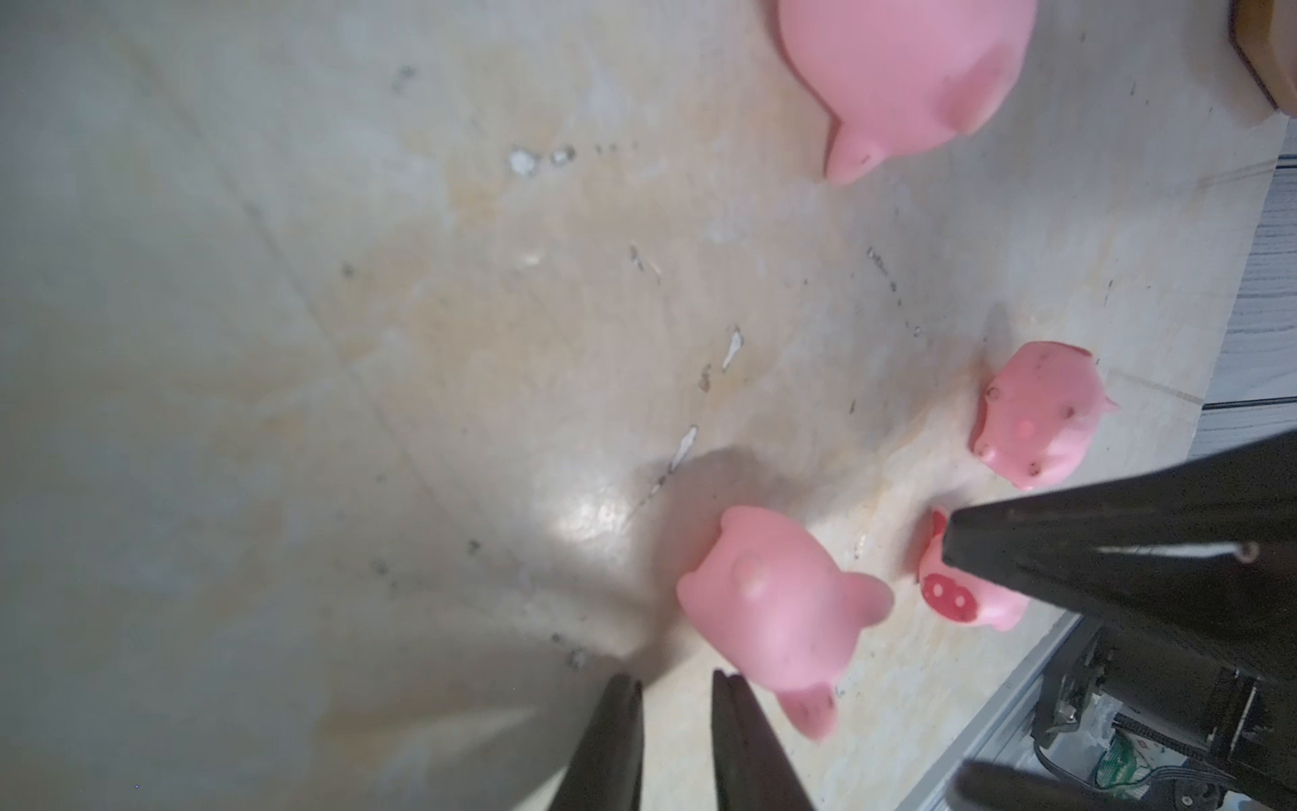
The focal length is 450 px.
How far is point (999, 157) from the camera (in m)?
0.132
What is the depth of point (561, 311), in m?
0.069
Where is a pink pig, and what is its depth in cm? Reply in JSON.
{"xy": [772, 601], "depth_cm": 8.1}
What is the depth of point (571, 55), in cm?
6.2
